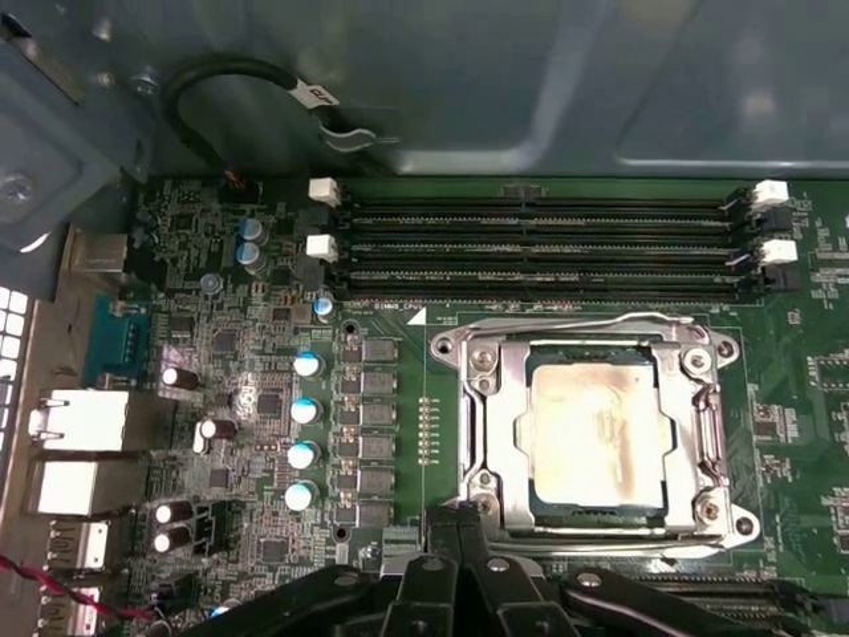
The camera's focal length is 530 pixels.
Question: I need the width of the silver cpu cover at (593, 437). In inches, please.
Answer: Around 3.3 inches

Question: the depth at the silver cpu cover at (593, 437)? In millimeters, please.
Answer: Around 162 millimeters

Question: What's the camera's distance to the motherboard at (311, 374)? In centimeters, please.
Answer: Around 16.9 centimeters

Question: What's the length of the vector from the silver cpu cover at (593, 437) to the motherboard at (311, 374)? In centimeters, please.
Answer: Around 9.1 centimeters

